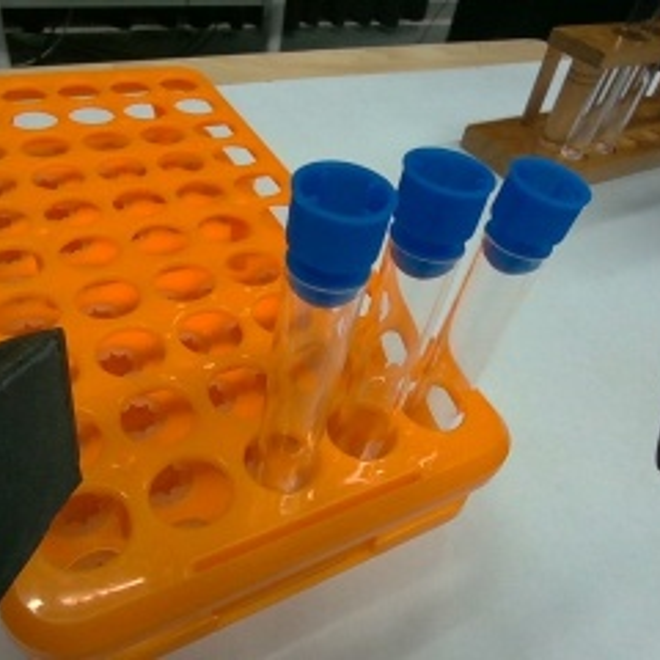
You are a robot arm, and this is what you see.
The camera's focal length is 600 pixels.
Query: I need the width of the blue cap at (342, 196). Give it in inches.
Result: approximately 0.5 in
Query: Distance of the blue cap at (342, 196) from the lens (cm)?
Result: approximately 9.3 cm
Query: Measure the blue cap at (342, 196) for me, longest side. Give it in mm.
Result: approximately 23 mm
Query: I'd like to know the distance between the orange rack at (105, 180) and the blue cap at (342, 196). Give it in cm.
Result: approximately 14.8 cm
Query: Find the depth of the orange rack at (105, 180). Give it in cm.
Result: approximately 21.4 cm
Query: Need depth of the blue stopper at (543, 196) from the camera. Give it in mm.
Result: approximately 111 mm
